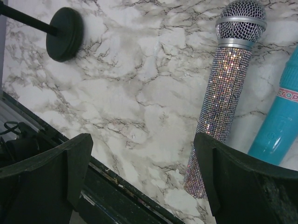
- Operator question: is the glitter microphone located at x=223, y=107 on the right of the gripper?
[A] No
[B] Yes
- [B]
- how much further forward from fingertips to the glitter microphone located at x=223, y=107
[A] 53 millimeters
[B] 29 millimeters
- [A]
